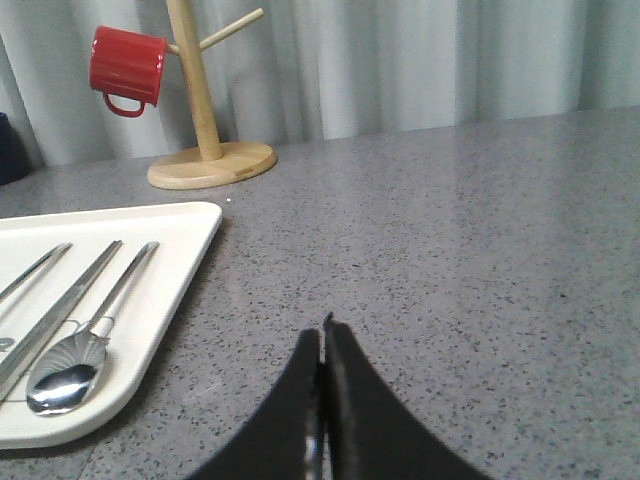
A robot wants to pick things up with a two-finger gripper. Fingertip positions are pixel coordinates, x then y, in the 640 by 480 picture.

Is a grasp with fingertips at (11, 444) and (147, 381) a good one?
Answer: No

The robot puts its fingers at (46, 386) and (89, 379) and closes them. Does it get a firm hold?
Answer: No

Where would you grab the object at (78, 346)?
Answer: [[3, 401], [126, 347]]

